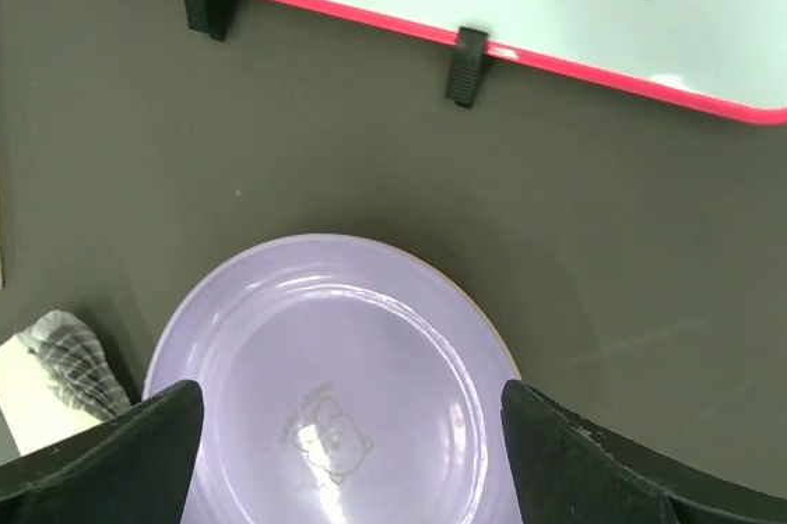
Is the whiteboard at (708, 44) to the gripper's left or to its right? Reply in plain English.
Answer:
Right, as far as I can tell.
Tell me the along-axis distance from the gripper's tips to the lavender plate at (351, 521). I need it in centimeters. Reply in plain English.
Answer:
Around 2.0cm forward.
Would the gripper still be short of the whiteboard after advancing 28cm in the direction it points?
Answer:
no
